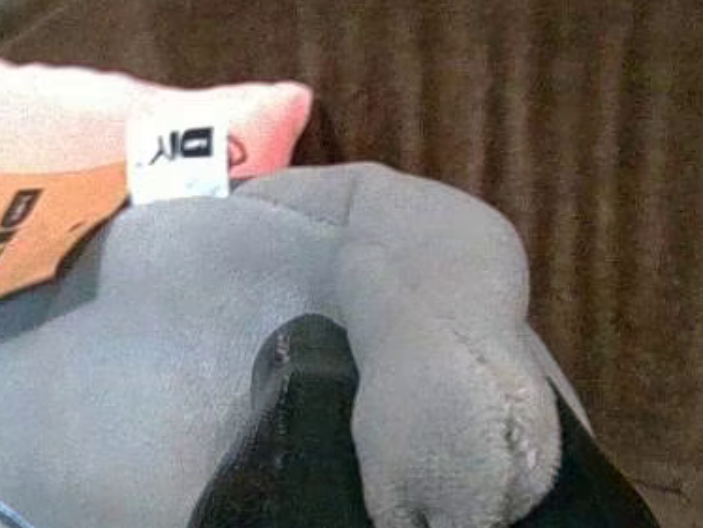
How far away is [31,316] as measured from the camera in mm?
137

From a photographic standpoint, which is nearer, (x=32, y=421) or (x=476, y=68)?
(x=32, y=421)

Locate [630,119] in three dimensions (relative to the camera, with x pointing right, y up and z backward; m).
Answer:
(0.147, 0.076, -0.405)

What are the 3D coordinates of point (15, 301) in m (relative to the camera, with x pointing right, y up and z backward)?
(-0.063, -0.007, -0.141)

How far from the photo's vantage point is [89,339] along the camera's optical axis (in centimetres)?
12.7

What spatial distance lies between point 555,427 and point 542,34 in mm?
392

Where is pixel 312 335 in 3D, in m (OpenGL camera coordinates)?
(-0.004, -0.008, -0.084)

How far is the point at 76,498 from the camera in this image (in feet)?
0.372

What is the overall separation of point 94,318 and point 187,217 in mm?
24

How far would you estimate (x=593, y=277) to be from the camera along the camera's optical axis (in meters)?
0.437

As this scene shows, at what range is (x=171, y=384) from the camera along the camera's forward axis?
0.114m

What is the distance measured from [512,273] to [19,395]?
0.091 m

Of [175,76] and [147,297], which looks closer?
[147,297]

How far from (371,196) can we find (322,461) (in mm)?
57

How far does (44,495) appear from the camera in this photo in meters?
0.118

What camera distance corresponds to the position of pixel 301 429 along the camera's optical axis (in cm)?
6.7

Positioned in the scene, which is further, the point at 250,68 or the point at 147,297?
the point at 250,68

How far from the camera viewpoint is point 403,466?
0.195 feet

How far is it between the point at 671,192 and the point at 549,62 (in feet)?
0.311

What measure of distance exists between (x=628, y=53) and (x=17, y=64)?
1.215ft

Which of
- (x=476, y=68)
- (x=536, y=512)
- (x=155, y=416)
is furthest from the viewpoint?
(x=476, y=68)

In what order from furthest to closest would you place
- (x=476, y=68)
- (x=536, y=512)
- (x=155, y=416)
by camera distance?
1. (x=476, y=68)
2. (x=155, y=416)
3. (x=536, y=512)

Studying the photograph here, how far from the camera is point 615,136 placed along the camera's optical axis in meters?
0.411
